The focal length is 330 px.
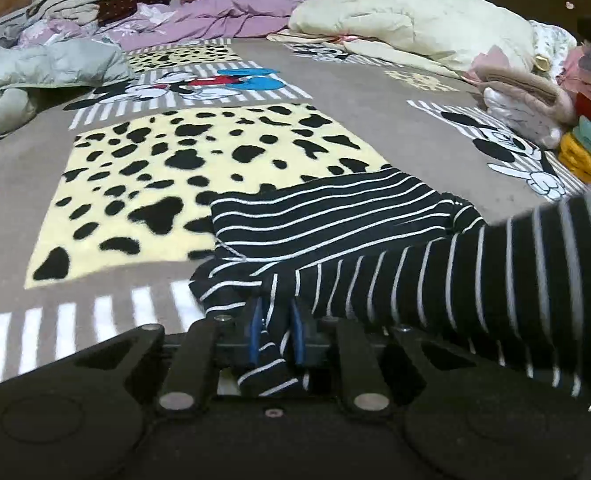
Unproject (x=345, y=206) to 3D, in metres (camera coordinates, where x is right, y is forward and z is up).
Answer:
(0.032, 0.209, 0.021)

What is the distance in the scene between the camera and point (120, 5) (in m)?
0.770

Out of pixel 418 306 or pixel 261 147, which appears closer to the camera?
pixel 418 306

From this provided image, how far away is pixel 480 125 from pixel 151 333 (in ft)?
1.720

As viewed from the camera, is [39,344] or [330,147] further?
[330,147]

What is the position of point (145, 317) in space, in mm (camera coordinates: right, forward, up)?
(-76, 153, -40)

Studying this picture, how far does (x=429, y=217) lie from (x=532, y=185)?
222mm

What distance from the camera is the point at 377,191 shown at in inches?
8.90

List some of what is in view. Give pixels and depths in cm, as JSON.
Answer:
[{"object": "cream duvet", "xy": [406, 28], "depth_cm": 71.8}]

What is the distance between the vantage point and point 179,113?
36.0cm

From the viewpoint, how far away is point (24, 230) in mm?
193

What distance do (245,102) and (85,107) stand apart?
0.846 feet

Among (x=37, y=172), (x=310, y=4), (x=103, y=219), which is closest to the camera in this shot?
(x=103, y=219)

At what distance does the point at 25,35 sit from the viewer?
0.651 metres

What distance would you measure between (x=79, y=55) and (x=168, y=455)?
64.5 cm

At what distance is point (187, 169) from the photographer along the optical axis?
26.2cm

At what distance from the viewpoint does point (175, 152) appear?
0.289 metres

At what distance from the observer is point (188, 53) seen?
690 millimetres
